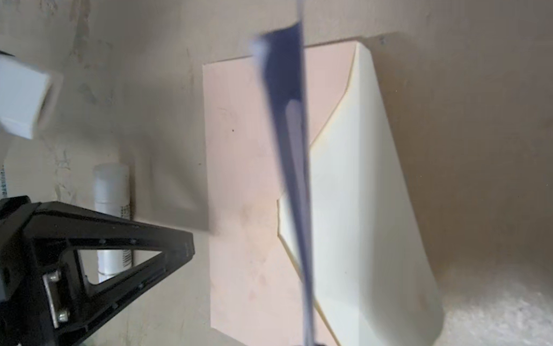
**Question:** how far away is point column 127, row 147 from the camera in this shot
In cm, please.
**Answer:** Roughly 30.7 cm from the viewpoint.

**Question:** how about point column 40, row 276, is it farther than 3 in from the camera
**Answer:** Yep.

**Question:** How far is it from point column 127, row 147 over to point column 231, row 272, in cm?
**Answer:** 14.1 cm

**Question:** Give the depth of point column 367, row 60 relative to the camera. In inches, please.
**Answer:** Close to 6.0 in.

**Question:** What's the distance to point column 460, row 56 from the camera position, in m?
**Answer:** That's 0.126 m.

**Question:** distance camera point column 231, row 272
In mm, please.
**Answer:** That's 233 mm.

